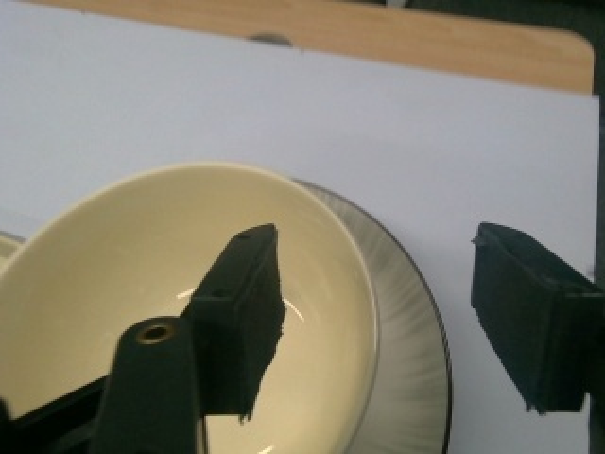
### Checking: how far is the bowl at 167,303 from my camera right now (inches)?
7.0 in.

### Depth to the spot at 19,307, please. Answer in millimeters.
139 mm.

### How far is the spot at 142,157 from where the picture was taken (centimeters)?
26.2 cm.

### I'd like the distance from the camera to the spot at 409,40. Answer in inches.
12.4 in.

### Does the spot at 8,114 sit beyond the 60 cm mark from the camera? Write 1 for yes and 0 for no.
0

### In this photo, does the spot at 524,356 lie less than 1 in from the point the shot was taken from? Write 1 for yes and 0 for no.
0

